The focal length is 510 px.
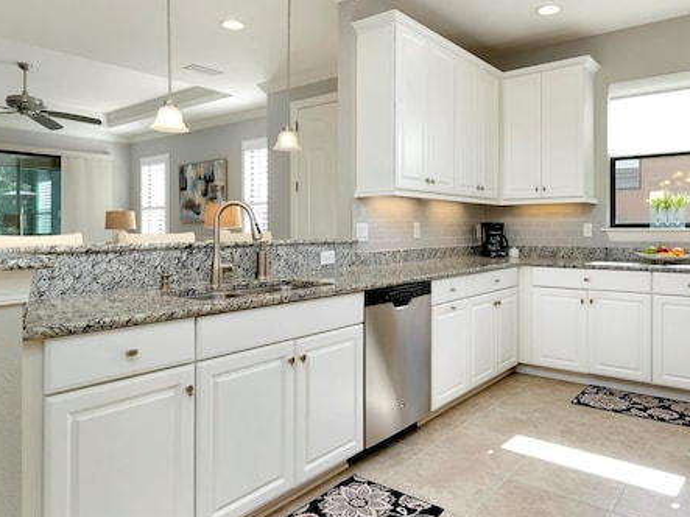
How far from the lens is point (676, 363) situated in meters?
3.22

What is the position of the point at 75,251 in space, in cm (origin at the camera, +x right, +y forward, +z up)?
(-102, 203, 3)

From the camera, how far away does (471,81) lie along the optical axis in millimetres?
3753

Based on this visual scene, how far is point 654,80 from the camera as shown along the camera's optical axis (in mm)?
3697

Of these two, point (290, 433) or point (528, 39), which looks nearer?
point (290, 433)

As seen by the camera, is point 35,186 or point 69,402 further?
point 35,186

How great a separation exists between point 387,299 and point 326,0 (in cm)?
221

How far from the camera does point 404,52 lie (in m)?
3.13

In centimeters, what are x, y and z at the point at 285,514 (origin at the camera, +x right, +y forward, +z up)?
(-23, 213, -102)

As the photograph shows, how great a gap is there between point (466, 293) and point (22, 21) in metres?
3.86

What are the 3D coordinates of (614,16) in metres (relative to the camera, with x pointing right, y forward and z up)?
(1.99, 3.59, 1.79)

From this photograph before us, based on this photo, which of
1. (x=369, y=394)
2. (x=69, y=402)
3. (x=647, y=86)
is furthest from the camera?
(x=647, y=86)

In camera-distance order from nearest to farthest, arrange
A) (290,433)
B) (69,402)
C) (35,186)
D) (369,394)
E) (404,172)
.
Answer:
(69,402) < (290,433) < (369,394) < (404,172) < (35,186)

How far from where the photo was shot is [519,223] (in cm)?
450

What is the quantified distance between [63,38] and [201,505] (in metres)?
4.14

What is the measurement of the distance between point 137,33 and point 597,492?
4.49m

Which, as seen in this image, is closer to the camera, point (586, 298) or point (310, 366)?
point (310, 366)

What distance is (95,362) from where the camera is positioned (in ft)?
5.00

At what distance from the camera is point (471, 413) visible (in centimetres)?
317

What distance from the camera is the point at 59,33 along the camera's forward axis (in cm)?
425

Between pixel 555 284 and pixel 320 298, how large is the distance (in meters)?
2.20

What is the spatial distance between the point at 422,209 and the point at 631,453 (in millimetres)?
2138

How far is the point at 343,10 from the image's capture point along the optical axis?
10.7 feet
